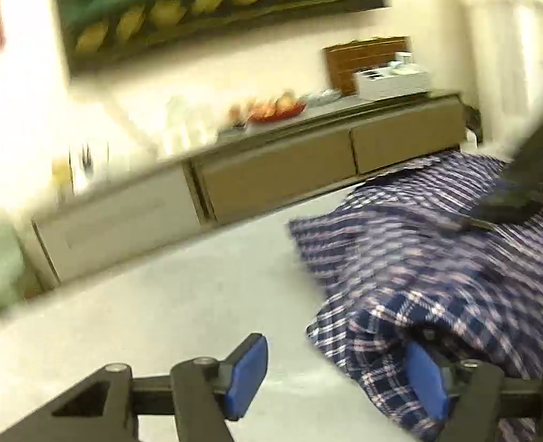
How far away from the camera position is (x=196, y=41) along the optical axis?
5.046 feet

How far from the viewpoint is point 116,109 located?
1.536 meters

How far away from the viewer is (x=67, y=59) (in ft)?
4.421

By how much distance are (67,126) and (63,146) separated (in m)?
0.080

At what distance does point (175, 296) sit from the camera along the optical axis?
40.1 centimetres

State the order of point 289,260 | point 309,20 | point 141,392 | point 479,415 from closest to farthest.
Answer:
point 479,415, point 141,392, point 289,260, point 309,20

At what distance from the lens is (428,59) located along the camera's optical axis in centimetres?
180.1

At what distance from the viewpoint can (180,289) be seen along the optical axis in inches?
16.18

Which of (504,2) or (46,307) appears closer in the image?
(46,307)

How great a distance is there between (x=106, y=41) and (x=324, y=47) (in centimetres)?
93.7

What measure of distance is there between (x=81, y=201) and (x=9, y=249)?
1.653ft

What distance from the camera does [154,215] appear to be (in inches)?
54.12

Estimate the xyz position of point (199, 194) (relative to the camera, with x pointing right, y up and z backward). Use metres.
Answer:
(-0.254, 0.095, -1.402)

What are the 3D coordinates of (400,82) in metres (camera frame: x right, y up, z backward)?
(0.478, 0.545, -1.425)

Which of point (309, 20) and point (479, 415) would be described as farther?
point (309, 20)

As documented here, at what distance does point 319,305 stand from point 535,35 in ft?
6.022

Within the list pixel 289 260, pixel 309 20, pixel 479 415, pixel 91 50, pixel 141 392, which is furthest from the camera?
pixel 309 20

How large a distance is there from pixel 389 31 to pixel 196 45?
900 millimetres

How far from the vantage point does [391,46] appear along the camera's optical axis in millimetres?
1699

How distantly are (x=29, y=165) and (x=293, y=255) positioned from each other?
1545mm

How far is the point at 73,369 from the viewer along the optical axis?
325 millimetres

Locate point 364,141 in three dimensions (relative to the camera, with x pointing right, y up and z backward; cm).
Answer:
(34.0, 29.9, -145.2)

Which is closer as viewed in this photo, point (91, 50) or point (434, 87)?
point (91, 50)
